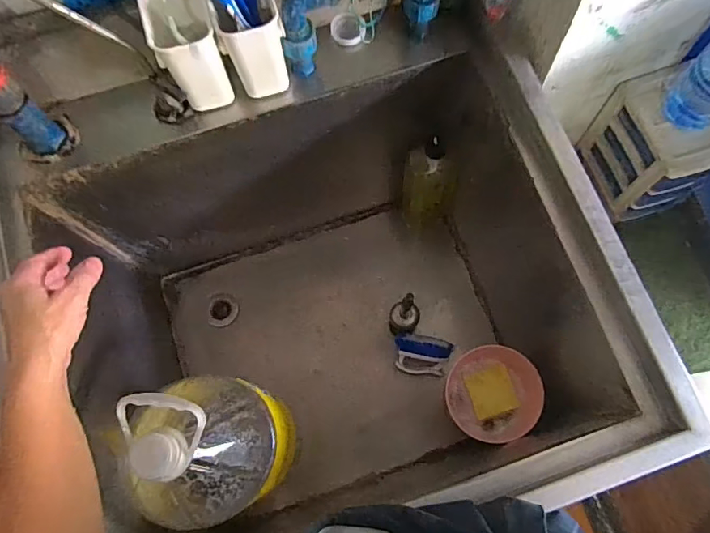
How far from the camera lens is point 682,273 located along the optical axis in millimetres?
736

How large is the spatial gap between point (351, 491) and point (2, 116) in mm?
748

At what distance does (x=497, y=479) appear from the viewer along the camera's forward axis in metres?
0.472

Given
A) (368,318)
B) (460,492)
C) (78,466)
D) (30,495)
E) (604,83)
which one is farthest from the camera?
(368,318)

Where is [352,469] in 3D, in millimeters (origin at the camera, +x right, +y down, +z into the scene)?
(-3, 387, 839)

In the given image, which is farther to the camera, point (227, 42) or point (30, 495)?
point (227, 42)

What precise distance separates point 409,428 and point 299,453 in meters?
0.216

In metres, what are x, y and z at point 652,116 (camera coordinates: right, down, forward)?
(0.443, -0.218, 0.687)

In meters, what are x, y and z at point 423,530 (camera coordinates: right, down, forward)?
(0.044, 0.168, 0.274)

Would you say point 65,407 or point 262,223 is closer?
point 65,407

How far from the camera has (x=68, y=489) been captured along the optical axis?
0.360 meters

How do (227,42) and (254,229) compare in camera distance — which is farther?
(254,229)

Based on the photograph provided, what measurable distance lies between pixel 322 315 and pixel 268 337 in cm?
11.8

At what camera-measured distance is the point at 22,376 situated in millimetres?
379

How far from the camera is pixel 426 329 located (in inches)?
37.59

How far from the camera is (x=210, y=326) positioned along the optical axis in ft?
3.127

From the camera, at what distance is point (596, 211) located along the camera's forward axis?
53.3 centimetres

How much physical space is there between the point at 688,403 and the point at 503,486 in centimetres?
21.3

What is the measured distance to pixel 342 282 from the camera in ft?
3.150

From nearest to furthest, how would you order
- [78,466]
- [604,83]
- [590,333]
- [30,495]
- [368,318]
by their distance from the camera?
1. [30,495]
2. [78,466]
3. [590,333]
4. [604,83]
5. [368,318]

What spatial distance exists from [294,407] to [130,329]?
0.320m

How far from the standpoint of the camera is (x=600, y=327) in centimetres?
52.4

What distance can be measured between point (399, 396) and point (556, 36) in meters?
0.629
